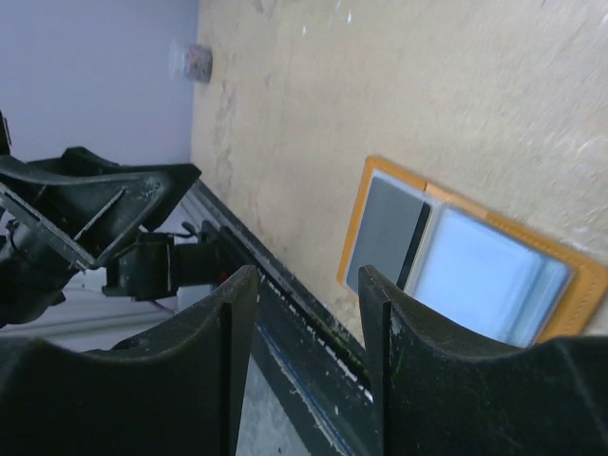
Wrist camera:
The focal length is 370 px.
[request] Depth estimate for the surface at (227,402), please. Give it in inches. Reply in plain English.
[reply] The surface at (227,402) sits 3.8 inches from the camera.
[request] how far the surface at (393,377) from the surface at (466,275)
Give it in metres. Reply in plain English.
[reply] A string stretched from the surface at (393,377) to the surface at (466,275) would measure 0.114 metres.
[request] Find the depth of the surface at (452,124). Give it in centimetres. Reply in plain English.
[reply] Seen from the camera, the surface at (452,124) lies at a depth of 20.4 centimetres.
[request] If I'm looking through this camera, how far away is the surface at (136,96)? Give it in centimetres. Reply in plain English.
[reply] Relative to the camera, the surface at (136,96) sits at a depth of 66.2 centimetres.
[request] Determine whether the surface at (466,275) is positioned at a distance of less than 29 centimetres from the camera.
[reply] Yep
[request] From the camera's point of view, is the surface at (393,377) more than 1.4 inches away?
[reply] Yep
